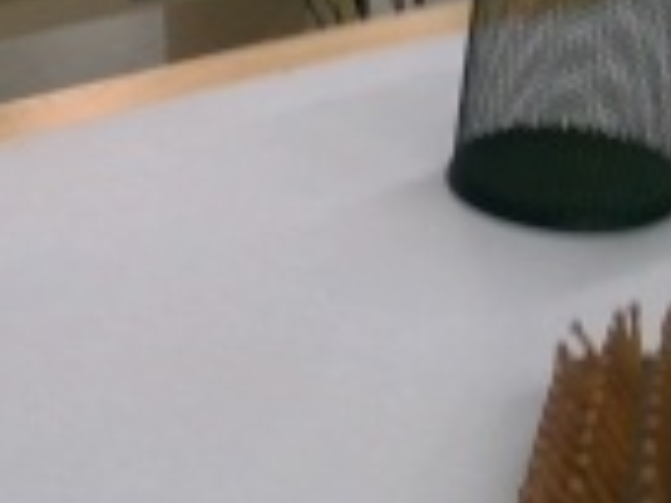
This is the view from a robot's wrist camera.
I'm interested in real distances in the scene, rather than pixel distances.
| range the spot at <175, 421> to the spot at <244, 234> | 11.2 cm. |
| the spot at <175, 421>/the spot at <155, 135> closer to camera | The spot at <175, 421>. |
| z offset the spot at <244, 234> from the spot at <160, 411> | 9.4 cm. |
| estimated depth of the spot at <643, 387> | 26.0 cm. |
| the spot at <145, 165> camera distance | 43.9 cm. |
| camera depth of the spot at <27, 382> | 30.4 cm. |
